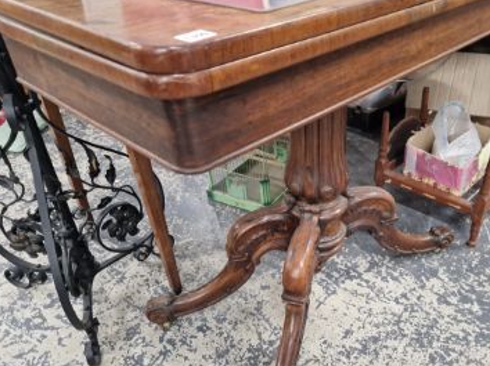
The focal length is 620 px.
- Estimate depth: the green plastic crate. Give it in m.
= 1.64
- How much distance separates the camera from the cardboard box located at x=442, y=167? Give it in m.
= 1.52
- In this picture, how far from the camera is the spot at x=463, y=66? Give it in m.
= 1.63
- need distance the spot at x=10, y=334 to the green plastic crate located at x=252, y=177
Give it in m.
= 0.68
